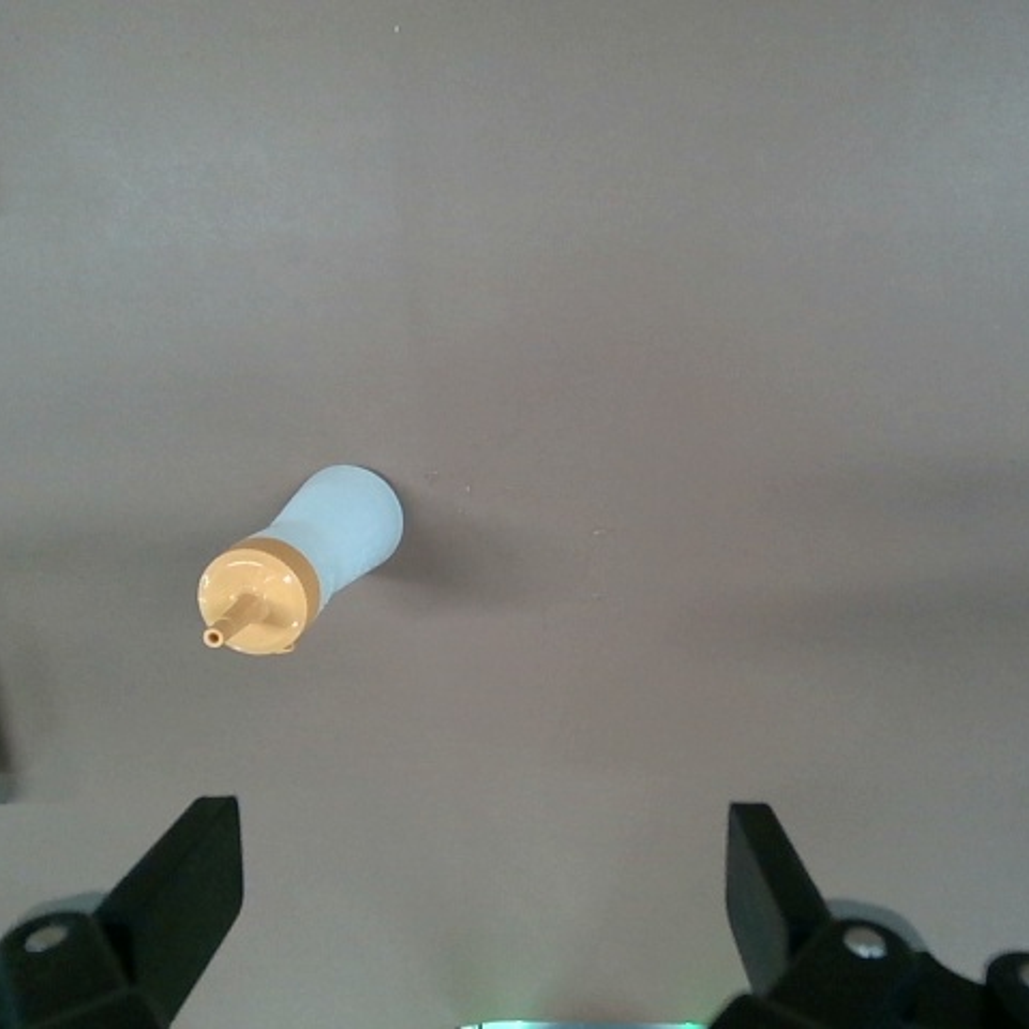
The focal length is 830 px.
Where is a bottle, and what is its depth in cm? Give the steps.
Position in the image: (337, 530)
Endpoints: (264, 529), (329, 597)
Size in the image = √((329 − 264)² + (597 − 529)²) = 94 px
Physical size ≈ 4.7 cm
Distance = focal length × physical size / size in the image = 830 × 4.7 / 94 = 41.5 cm
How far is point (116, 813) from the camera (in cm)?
61.2
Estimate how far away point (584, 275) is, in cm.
49.0
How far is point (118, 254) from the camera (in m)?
0.51
